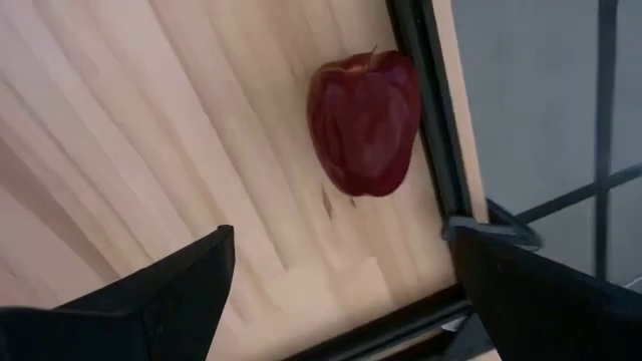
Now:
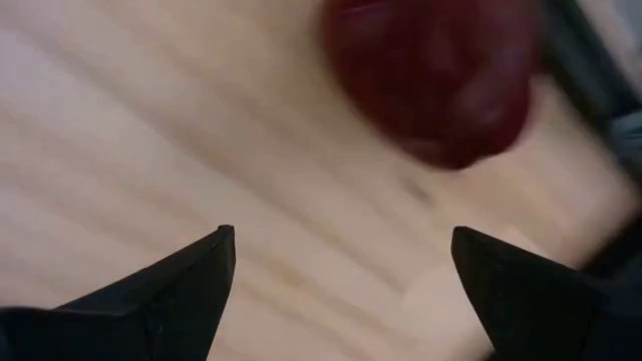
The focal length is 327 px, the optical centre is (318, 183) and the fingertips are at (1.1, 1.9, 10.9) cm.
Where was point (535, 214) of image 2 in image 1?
[391, 256]
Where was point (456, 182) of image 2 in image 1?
[351, 209]
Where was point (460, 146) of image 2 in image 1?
[355, 181]
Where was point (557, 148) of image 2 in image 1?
[419, 219]
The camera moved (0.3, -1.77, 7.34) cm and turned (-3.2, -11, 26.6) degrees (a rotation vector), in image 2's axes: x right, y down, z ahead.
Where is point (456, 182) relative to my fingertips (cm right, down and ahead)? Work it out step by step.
Match in image 1: (351, 209)
Lens distortion: small
Without the rotation = (351, 209) rotated by (3.2, 11, -26.6) degrees = (418, 159)
Disparity in x = 418 - 456 = -38 px
Pixels from centre = 418 - 318 = 100 px
Depth = (focal length * move right - pixels from centre * move ahead) / disparity = (327 * 0.3 - 100 * 7.34) / (-38) = (98.1 - 734) / (-38) = -635.9 / (-38) = 16.7 cm
Right of the camera = (x - centre x) * depth / focal length = (456 - 318) * 16.7 / 327 = 7.0 cm
Down from the camera = (y - centre y) * depth / focal length = (182 - 183) * 16.7 / 327 = -0.1 cm
Offset = (right, down, depth) - fingertips = (7.0, -0.1, 16.7) - (1.1, 1.9, 10.9) = (5.9, -2.0, 5.8) cm
Between the fingers? no
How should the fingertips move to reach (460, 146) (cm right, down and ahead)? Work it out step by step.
Match in image 1: (355, 181)
Lens distortion: small
Without the rotation = (355, 181) rotated by (3.2, 11, -26.6) degrees = (409, 131)
Disparity in x = 409 - 460 = -51 px
Pixels from centre = 409 - 318 = 91 px
Depth = (focal length * move right - pixels from centre * move ahead) / disparity = (327 * 0.3 - 91 * 7.34) / (-51) = (98.1 - 667.94) / (-51) = -569.84 / (-51) = 11.2 cm
Right of the camera = (x - centre x) * depth / focal length = (460 - 318) * 11.2 / 327 = 4.9 cm
Down from the camera = (y - centre y) * depth / focal length = (146 - 183) * 11.2 / 327 = -1.3 cm
Offset = (right, down, depth) - fingertips = (4.9, -1.3, 11.2) - (1.1, 1.9, 10.9) = (3.8, -3.2, 0.3) cm
Between the fingers? no
